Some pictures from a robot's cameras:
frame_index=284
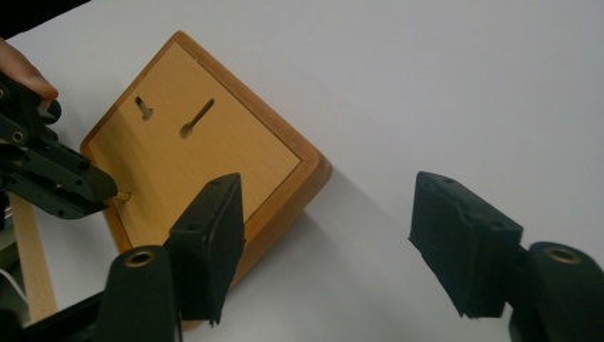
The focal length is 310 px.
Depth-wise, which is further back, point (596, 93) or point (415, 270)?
Point (596, 93) is the farther one.

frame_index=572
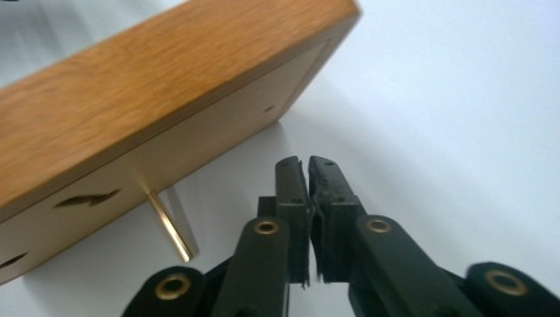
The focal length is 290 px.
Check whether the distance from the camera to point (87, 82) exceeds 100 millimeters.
nope

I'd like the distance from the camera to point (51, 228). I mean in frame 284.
Roughly 225 millimeters from the viewpoint.

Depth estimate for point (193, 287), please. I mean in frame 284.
I'd estimate 68 millimeters.

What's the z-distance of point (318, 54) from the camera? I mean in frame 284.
Roughly 287 millimeters.

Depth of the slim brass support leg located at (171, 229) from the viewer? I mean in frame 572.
158 millimeters, roughly.

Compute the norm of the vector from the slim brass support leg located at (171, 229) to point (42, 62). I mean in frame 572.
My estimate is 177 millimeters.

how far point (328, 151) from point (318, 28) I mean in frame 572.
That's roughly 103 millimeters.

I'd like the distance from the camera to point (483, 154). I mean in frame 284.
Roughly 204 millimeters.

